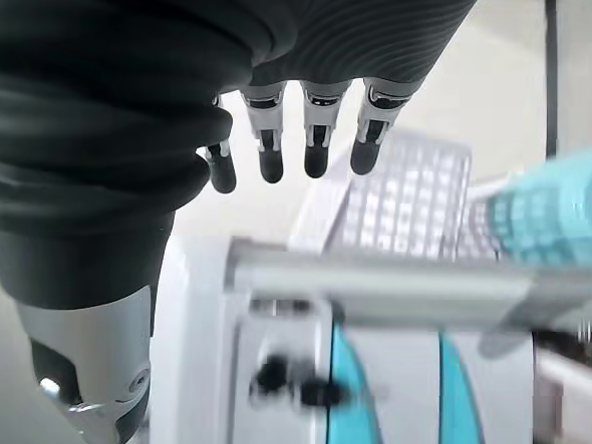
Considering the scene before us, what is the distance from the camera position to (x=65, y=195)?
0.04 m

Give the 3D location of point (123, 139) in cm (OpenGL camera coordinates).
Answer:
(-2.4, 1.1, -4.3)

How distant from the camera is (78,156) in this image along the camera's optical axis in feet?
0.14

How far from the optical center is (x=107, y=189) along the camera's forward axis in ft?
0.15

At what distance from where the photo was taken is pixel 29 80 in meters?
0.04

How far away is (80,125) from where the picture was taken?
40 millimetres

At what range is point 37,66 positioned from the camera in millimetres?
37

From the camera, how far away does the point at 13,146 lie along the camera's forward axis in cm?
4.0

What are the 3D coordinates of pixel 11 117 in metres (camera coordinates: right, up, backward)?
(-0.035, 0.013, -0.038)

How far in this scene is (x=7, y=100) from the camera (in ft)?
0.12

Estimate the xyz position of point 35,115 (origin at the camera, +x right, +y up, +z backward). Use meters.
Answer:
(-0.032, 0.013, -0.038)

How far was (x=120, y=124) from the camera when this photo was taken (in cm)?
4.2
